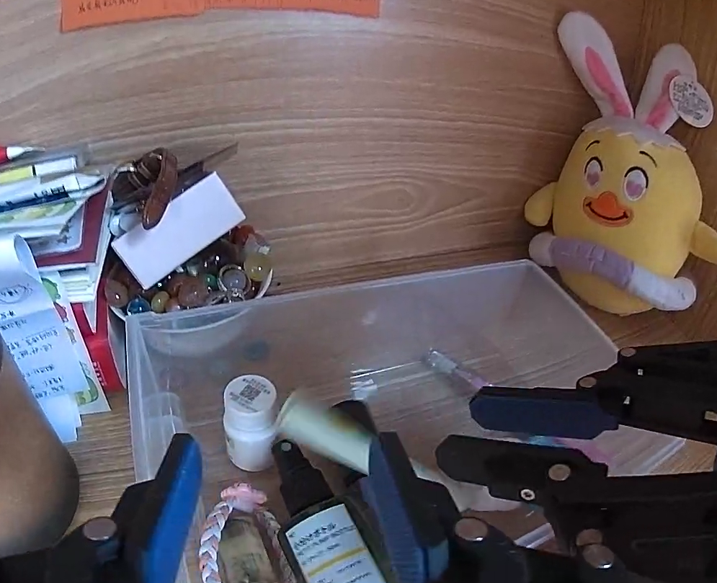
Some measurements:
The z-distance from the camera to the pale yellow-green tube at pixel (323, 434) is 7.7 in.
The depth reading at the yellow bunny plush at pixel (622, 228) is 12.8 in.
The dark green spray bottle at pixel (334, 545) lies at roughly 6.0 in from the camera.
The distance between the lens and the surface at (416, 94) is 12.7 in.
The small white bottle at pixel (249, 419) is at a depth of 7.4 in.
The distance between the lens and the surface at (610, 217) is 13.0 in.
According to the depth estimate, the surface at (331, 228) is 14.1 in from the camera.
